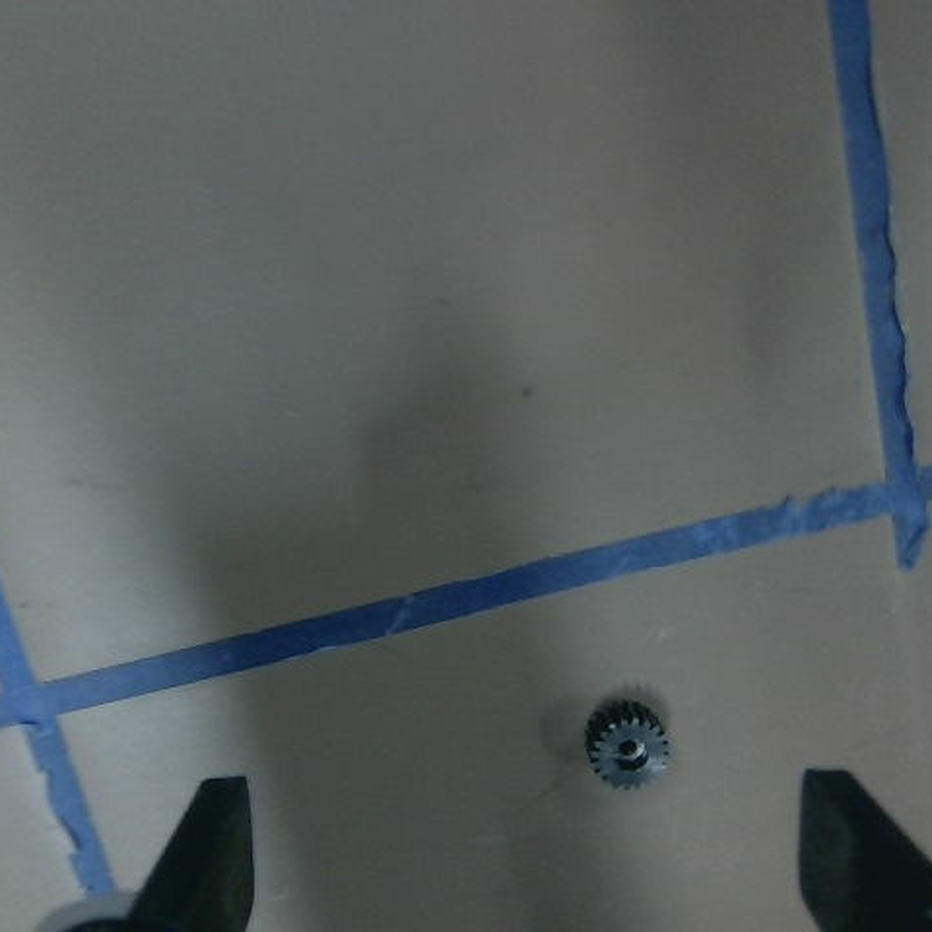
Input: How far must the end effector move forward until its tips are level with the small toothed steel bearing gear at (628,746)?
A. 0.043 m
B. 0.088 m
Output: B.
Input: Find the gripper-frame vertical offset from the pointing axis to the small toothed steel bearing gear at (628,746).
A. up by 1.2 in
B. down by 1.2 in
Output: B.
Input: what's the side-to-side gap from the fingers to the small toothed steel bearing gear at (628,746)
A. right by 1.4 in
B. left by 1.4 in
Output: A.
